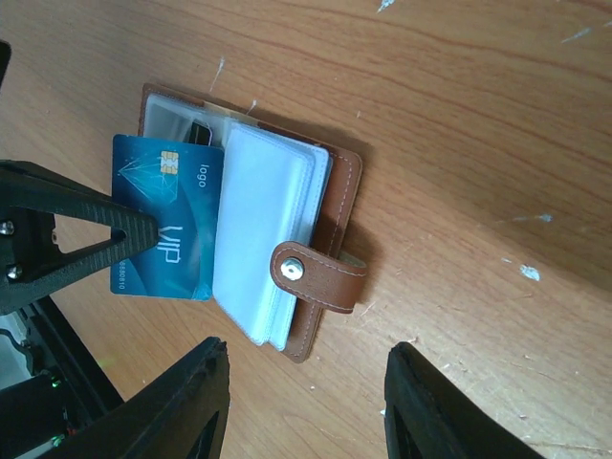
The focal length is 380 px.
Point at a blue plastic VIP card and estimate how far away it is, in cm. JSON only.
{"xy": [172, 225], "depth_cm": 19.1}
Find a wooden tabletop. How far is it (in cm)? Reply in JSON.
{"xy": [478, 115], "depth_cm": 12.4}
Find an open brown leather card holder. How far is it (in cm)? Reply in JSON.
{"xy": [330, 215], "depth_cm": 15.9}
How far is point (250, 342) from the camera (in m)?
0.205
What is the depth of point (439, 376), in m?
0.072
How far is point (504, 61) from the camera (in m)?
0.117
